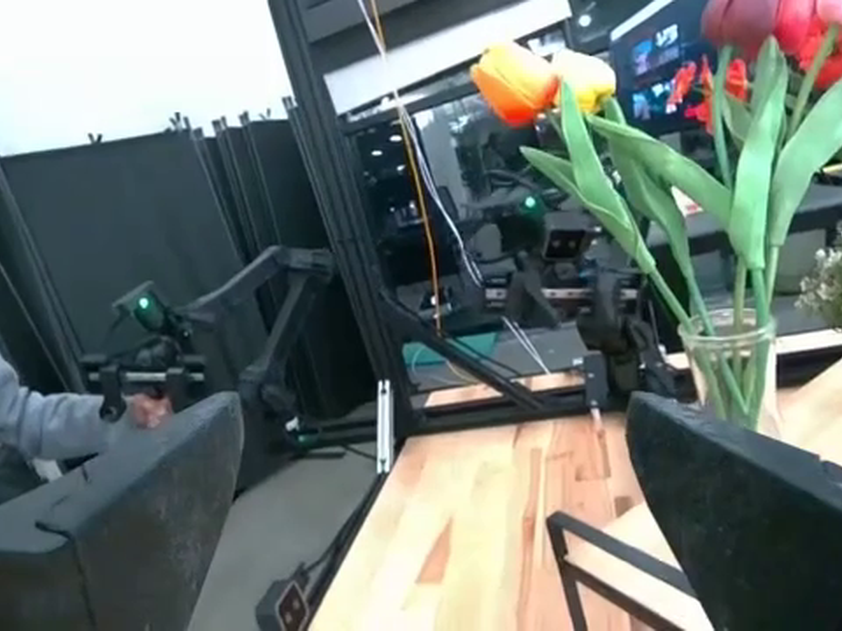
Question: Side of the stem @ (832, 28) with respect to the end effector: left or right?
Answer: right

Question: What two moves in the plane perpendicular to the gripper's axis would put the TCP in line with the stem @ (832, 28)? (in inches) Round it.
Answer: right: 8 and up: 4

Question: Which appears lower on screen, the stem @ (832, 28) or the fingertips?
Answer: the fingertips

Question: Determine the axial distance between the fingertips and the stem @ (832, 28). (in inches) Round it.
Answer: 8

